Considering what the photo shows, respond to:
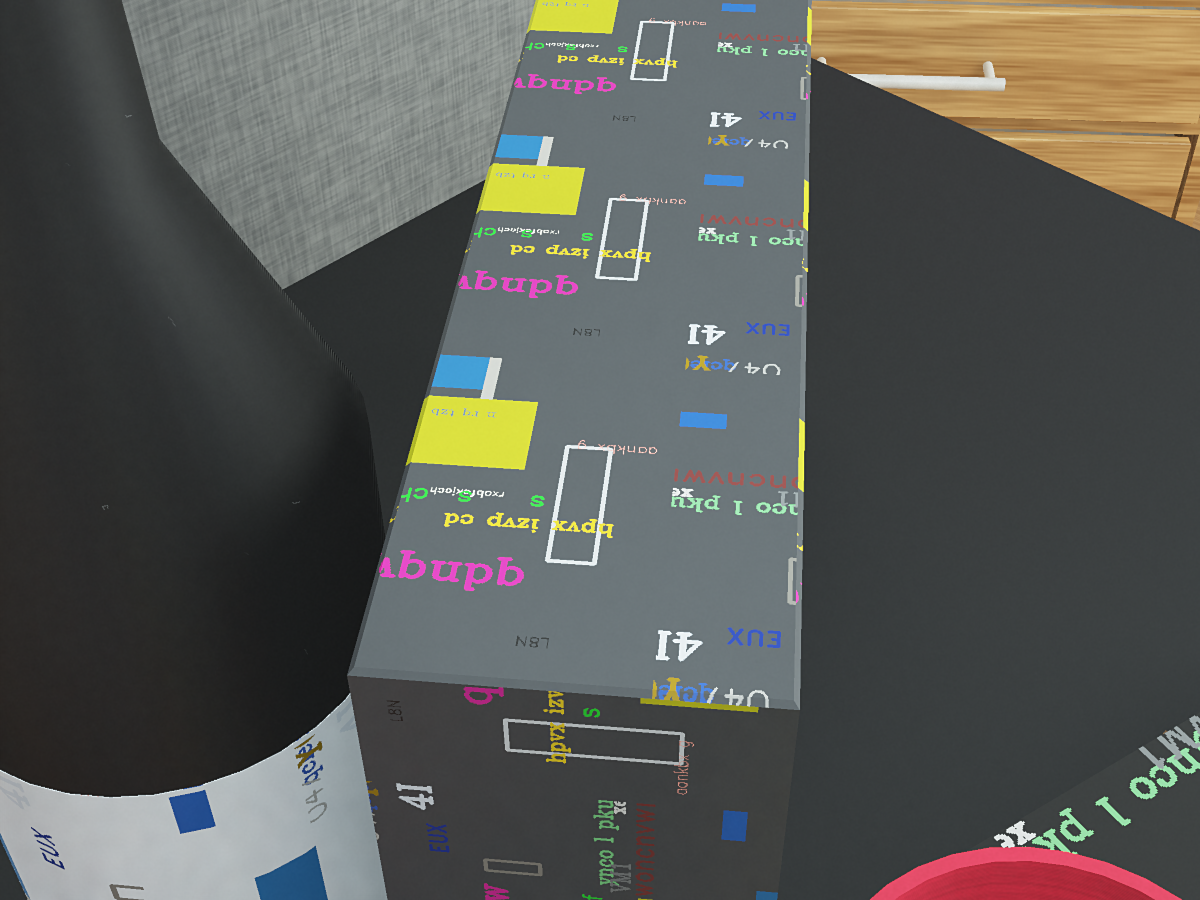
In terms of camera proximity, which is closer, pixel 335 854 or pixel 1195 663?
pixel 335 854

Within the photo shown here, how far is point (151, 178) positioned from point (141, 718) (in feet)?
0.26

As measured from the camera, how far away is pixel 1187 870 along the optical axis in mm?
369

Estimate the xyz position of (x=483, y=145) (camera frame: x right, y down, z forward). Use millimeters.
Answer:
(-45, -118, 626)

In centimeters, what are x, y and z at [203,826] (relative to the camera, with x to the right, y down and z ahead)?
(-6.2, 5.9, 25.2)

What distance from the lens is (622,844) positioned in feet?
0.71

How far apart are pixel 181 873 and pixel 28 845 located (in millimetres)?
26

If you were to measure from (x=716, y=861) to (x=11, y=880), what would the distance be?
0.836ft

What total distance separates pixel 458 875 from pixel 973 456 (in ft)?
1.07

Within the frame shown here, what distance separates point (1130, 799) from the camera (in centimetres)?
38.3

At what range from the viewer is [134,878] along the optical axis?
0.851 ft

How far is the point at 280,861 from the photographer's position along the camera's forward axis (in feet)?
0.87

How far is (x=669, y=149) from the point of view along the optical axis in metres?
0.28

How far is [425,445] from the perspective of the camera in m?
0.23

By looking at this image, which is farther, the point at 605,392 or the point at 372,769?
the point at 605,392

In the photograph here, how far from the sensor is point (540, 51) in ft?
1.02

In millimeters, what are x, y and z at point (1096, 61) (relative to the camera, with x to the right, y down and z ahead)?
(407, -318, 1325)

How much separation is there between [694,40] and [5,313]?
155 mm

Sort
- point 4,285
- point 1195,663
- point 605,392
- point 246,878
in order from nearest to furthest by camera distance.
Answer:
1. point 4,285
2. point 605,392
3. point 246,878
4. point 1195,663

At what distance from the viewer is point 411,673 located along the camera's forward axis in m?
0.20

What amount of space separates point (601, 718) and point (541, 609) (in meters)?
0.02

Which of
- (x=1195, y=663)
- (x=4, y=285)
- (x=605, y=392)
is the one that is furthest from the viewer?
(x=1195, y=663)
